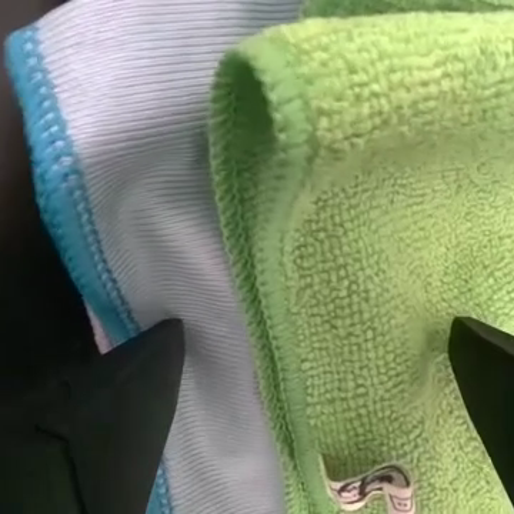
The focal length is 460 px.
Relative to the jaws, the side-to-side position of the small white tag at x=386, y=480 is 0.015 m right.
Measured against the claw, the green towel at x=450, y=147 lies right.
